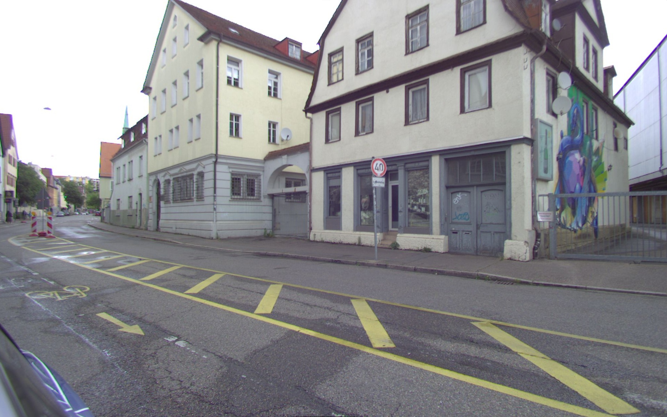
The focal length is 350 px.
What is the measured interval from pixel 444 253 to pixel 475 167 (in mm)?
4409

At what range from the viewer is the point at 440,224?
12.5 m

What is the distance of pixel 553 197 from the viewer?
1066 cm

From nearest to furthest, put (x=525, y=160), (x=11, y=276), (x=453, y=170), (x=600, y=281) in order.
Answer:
(x=600, y=281) < (x=11, y=276) < (x=525, y=160) < (x=453, y=170)

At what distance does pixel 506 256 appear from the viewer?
10.6m

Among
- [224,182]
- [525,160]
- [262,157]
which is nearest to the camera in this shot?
[525,160]

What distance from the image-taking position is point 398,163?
45.2 feet

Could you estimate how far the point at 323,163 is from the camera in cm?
1708

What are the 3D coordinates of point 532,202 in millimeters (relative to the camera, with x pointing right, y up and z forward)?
(6289, 162, 10701)

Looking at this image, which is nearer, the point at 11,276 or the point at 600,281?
the point at 600,281

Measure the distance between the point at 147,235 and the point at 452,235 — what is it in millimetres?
19918

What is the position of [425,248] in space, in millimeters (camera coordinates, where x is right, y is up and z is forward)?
(3526, -1480, 12655)

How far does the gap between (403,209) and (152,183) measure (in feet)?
69.7

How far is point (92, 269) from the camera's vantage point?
9152 mm

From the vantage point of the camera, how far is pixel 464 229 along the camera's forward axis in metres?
12.1

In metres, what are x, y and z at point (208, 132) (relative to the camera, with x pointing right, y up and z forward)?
(-6.64, 4.01, 19.17)

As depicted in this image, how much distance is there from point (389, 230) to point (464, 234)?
3.43 meters

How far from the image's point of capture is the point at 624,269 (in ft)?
28.6

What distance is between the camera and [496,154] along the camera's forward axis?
445 inches

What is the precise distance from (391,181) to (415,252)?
134 inches

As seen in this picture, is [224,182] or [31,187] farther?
[31,187]

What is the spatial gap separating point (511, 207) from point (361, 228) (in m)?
6.21

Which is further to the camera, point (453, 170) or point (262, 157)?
point (262, 157)
